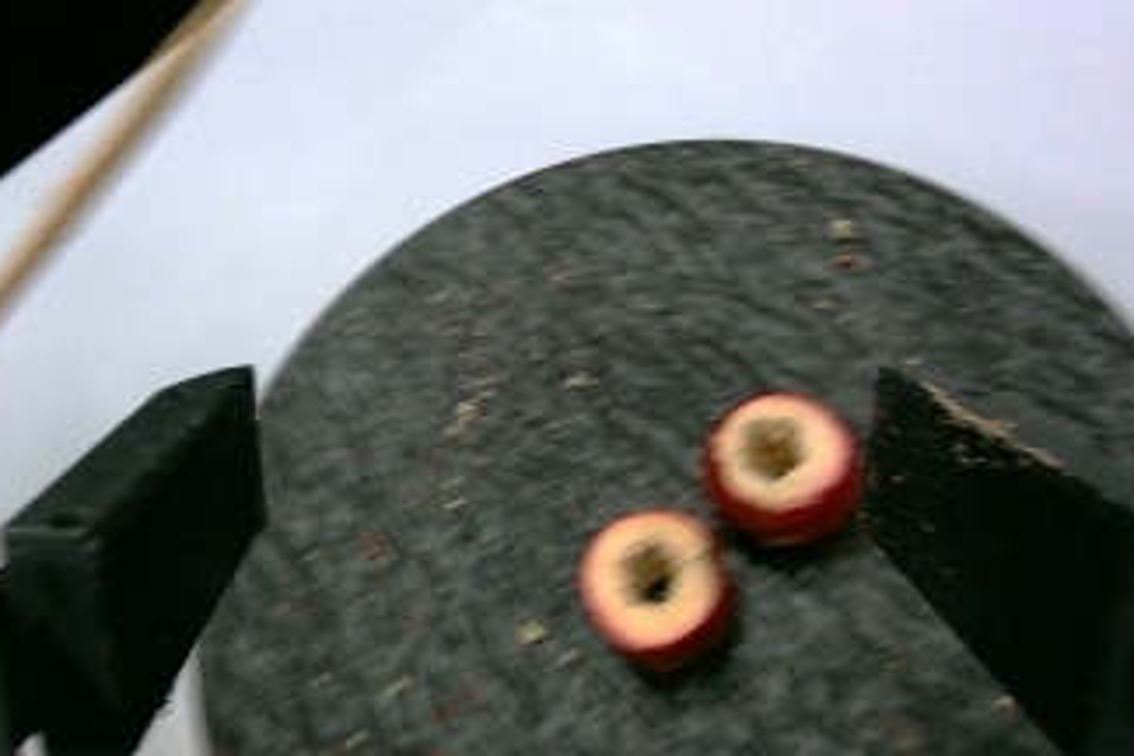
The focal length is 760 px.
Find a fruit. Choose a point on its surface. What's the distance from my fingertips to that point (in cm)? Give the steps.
Where the fingertips would meet: at (558, 394), depth: about 11.2 cm
Fruit: at (782, 456), depth: about 15.4 cm
Forward = object depth - fingertip depth = 15.4 - 11.2 = 4.2 cm
Right of the fingertips: about 4.9 cm
Down from the fingertips: about 1.6 cm
Total distance = sqrt(forward^2 + right^2 + down^2) = sqrt(4.2^2 + 4.9^2 + 1.6^2) = 6.6 cm
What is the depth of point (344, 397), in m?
0.214
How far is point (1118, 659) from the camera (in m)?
0.062
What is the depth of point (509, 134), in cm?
29.0
